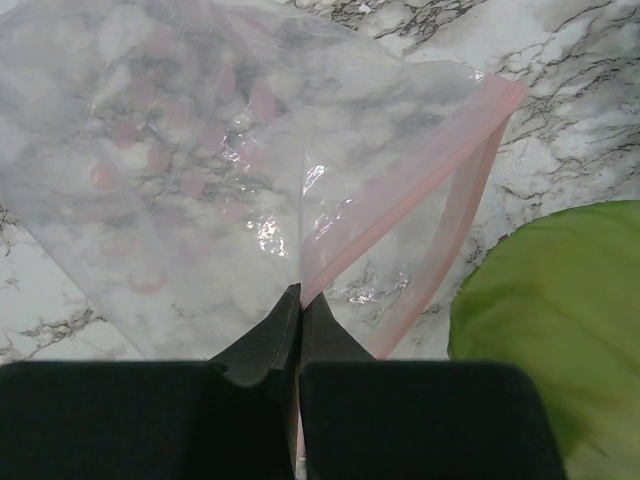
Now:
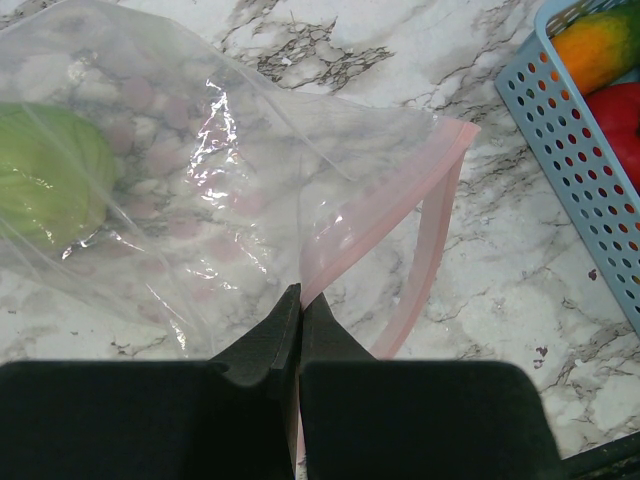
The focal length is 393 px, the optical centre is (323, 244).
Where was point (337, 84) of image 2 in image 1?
[423, 35]
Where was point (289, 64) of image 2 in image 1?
[367, 12]
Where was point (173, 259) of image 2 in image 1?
[232, 227]
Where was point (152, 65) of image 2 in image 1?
[221, 18]
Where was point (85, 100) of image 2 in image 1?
[156, 58]
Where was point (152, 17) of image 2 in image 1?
out of view
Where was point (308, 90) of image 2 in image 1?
[386, 43]
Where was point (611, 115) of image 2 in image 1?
out of view
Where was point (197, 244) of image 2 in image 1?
[256, 213]
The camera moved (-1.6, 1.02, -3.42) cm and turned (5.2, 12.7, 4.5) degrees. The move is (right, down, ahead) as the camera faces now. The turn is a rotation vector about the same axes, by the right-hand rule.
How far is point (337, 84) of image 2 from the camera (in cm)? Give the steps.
In image 1: (423, 35)
Lens distortion: small
With the camera's turn undone = (423, 35) rotated by (-5.2, -12.7, -4.5) degrees = (318, 80)
Disparity in x = 318 - 337 = -19 px
Pixels from centre = 318 - 323 = -5 px
Depth = (focal length · move right - pixels from centre · move ahead) / disparity = (393 · (-1.6) - (-5) · (-3.42)) / (-19) = (-628.8 - 17.1) / (-19) = -645.9 / (-19) = 34.0 cm
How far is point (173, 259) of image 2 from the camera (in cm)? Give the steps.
In image 1: (232, 227)
Lens distortion: small
With the camera's turn undone = (232, 227) rotated by (-5.2, -12.7, -4.5) degrees = (134, 274)
Disparity in x = 134 - 173 = -39 px
Pixels from centre = 134 - 323 = -189 px
Depth = (focal length · move right - pixels from centre · move ahead) / disparity = (393 · (-1.6) - (-189) · (-3.42)) / (-39) = (-628.8 - 646.38) / (-39) = -1275.18 / (-39) = 32.7 cm
